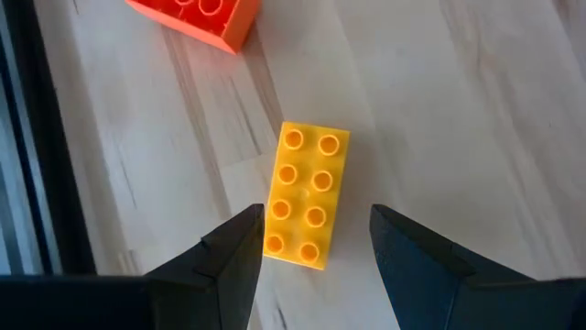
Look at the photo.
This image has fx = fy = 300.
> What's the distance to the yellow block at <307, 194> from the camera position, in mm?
135 millimeters.
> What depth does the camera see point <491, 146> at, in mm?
138 millimeters.
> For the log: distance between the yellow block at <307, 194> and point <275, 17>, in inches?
4.0 inches.
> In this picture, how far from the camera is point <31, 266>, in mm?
174 millimeters.
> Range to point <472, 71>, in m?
0.141 meters.
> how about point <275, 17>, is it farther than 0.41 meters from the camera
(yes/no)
No.
